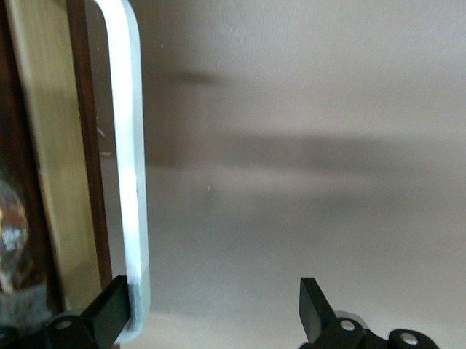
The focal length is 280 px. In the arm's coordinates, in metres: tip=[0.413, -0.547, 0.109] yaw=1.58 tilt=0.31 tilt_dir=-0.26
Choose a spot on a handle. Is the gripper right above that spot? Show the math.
Handle: pixel (131, 182)
Going straight down, the gripper lands at: (234, 194)
Error right in the picture ≈ -0.030 m
Error up in the picture ≈ 0.074 m
Picture right, in the arm's axes = (cos(yaw), sin(yaw)) = (cos(1.58), sin(1.58)) = (-0.009, 1.000)
Picture up, in the arm's axes = (-sin(yaw), cos(yaw)) = (-1.000, -0.009)
Move = error right × picture right + error up × picture up = -0.030 × (-0.009, 1.000) + 0.074 × (-1.000, -0.009) = (-0.074, -0.031) m
New position = tip + move = (0.413, -0.547) + (-0.074, -0.031) = (0.339, -0.578) m
Distance to move = √((-0.074)² + (-0.031)²) = 0.080 m
Lined up (within 0.02 m)? 0.080 ≥ 0.02, so no
